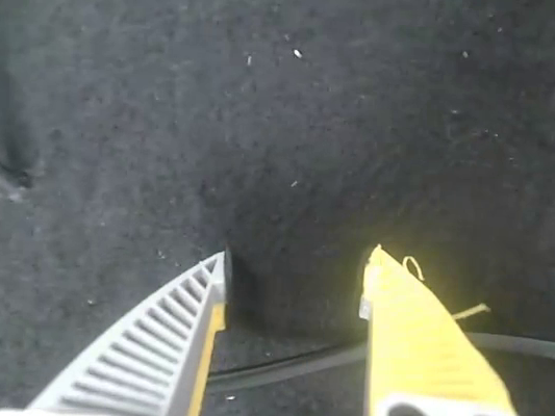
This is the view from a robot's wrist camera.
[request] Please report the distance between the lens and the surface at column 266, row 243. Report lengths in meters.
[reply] Depth: 0.12 m.
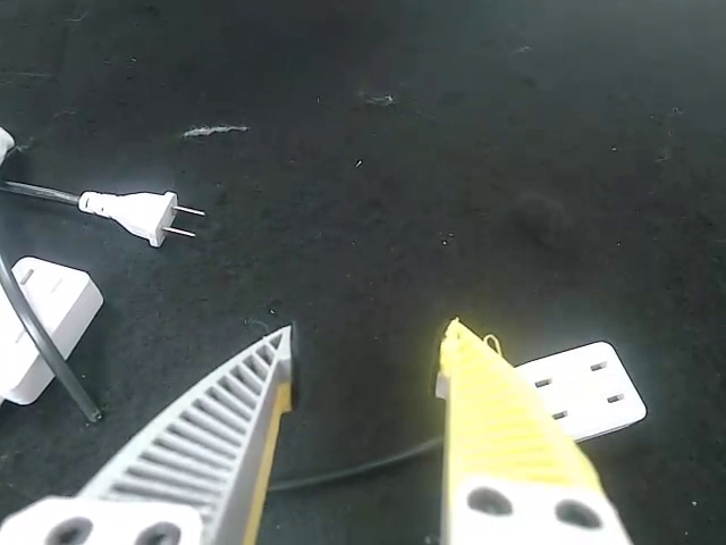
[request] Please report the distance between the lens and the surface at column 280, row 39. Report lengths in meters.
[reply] Depth: 0.34 m.
